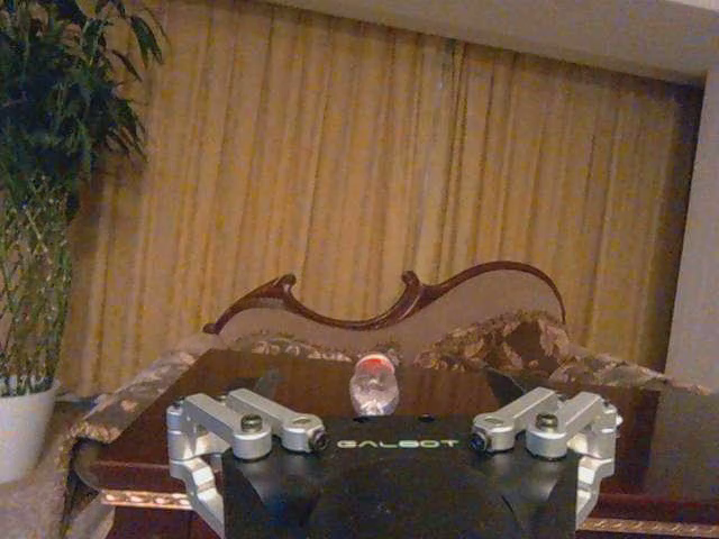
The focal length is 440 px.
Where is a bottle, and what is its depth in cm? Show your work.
Pixel: (374, 382)
Edges: (350, 390), (396, 380)
Size in the image = √((396 - 350)² + (390 - 380)²) = 47 px
Physical size ≈ 6.5 cm
Depth = focal length × physical size / size in the image = 440 × 6.5 / 47 = 60.9 cm
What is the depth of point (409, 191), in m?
2.574
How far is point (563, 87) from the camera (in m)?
2.702
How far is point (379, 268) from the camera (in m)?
2.588
